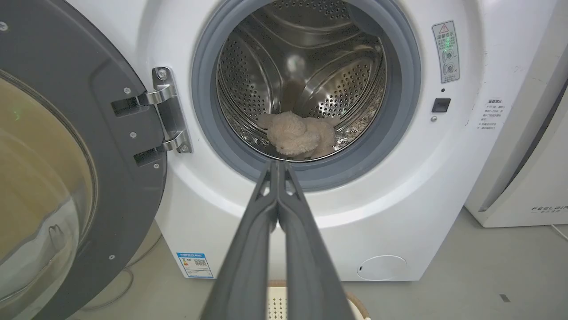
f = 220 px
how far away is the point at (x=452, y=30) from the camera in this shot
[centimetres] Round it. 27 centimeters
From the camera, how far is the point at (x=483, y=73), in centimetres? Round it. 28 centimeters
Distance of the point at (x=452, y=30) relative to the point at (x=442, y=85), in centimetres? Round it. 7 centimeters
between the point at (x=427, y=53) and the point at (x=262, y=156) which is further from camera the point at (x=262, y=156)
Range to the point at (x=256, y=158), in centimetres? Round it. 46 centimeters
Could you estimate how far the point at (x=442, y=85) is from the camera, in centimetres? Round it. 31 centimeters
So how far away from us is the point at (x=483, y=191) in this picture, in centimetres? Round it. 67 centimeters
